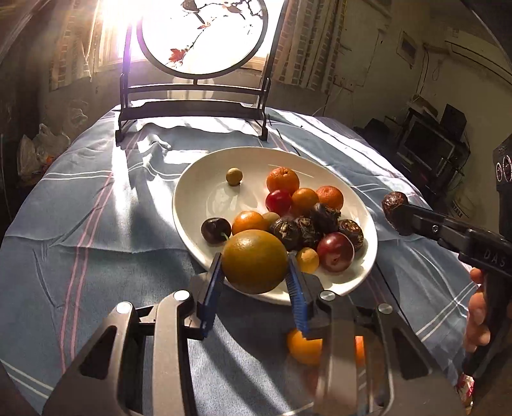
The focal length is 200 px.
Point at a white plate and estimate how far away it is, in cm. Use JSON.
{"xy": [203, 194], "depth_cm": 23.9}
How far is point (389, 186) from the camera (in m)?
0.410
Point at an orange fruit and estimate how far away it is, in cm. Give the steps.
Pixel: (281, 178)
Endpoints: (266, 178), (299, 182)
Span in pixels = sqrt((299 - 266)^2 + (182 - 178)^2) = 33 px
True span: about 4.4 cm
Distance = focal length * true span / span in pixels = 200 * 4.4 / 33 = 26.7 cm
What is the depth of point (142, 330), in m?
0.062
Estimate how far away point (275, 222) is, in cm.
19.6
